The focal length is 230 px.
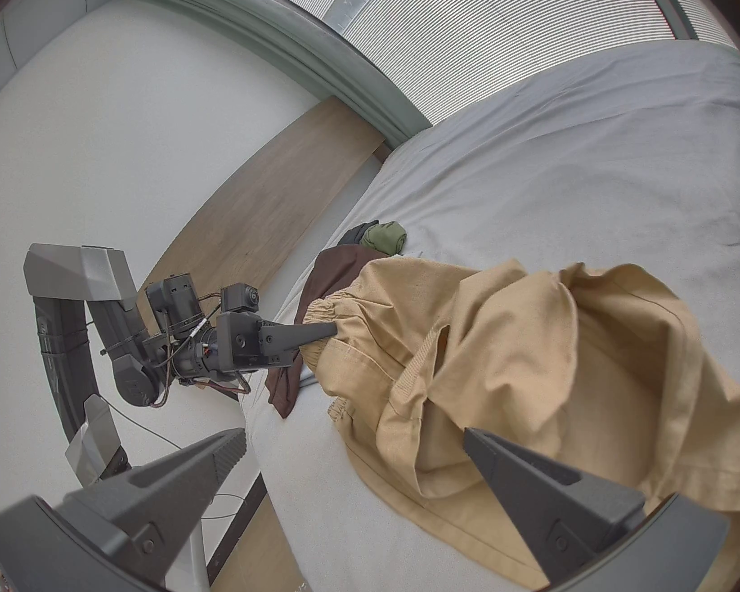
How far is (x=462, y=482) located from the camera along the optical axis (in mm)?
147

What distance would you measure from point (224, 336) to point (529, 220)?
0.365 meters

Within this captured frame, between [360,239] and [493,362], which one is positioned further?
[360,239]

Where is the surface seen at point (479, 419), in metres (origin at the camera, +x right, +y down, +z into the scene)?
(0.060, 0.066, 0.111)

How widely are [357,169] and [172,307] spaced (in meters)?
1.113

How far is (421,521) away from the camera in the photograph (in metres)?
0.141

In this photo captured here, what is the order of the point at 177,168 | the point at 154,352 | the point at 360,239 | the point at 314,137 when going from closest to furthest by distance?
the point at 154,352
the point at 360,239
the point at 177,168
the point at 314,137

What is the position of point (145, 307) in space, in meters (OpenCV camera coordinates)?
(-0.781, 0.024, 0.601)

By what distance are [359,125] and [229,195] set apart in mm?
796

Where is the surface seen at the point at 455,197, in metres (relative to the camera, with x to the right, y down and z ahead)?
(0.168, -0.193, 0.428)

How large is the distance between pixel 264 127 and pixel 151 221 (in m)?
0.669

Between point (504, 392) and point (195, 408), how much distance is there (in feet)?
3.246

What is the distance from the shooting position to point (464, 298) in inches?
7.09

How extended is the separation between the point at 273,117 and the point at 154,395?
1.280 metres

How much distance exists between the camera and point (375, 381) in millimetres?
189

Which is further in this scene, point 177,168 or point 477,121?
point 177,168

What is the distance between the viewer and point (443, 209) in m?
0.437

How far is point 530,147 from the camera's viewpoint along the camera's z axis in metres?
0.342

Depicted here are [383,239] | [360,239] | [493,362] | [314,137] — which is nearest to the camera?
[493,362]

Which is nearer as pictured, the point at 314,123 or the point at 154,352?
the point at 154,352

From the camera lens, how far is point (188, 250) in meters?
0.699

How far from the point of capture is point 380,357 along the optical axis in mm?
205

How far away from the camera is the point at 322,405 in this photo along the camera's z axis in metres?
0.340
